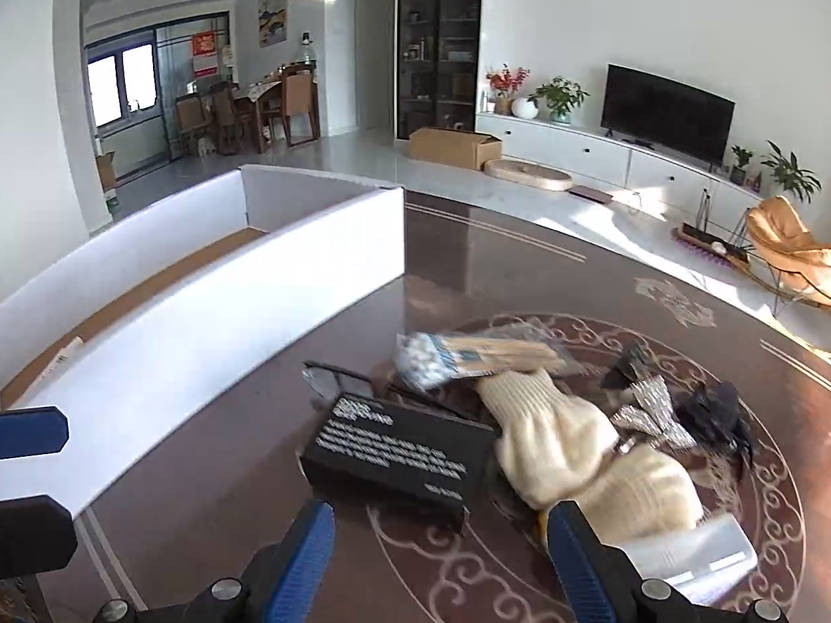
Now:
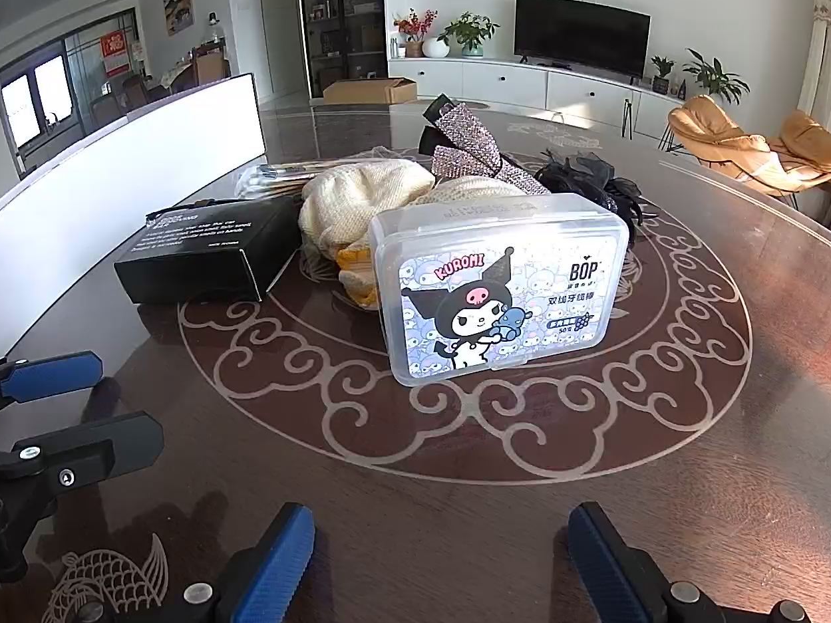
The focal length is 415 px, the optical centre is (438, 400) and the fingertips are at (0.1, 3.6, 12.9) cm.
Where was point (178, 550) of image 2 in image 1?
out of view
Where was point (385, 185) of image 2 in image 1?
[581, 444]
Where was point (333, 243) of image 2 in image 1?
[538, 501]
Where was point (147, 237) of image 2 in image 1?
[332, 427]
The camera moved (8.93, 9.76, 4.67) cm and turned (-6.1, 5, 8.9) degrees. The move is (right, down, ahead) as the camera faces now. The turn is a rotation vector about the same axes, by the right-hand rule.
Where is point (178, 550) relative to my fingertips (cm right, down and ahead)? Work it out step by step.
Same point in image 1: out of view, so can't triangulate
Depth by eye: about 11.0 cm
Right of the camera: about -8.6 cm
Down from the camera: about 4.9 cm
Offset = (right, down, depth) - fingertips = (-8.6, 4.9, 11.0) - (0.1, 3.6, 12.9) = (-8.7, 1.3, -1.9) cm
If I closed now, would that point be between the fingertips? no
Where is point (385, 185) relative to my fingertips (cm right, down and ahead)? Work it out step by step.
Same point in image 1: (581, 444)
Lens distortion: too large to triangulate
Depth by eye: about 18.7 cm
Right of the camera: about -2.7 cm
Down from the camera: about -10.8 cm
Offset = (right, down, depth) - fingertips = (-2.7, -10.8, 18.7) - (0.1, 3.6, 12.9) = (-2.8, -14.4, 5.8) cm
If I closed now, would that point be between the fingertips? no
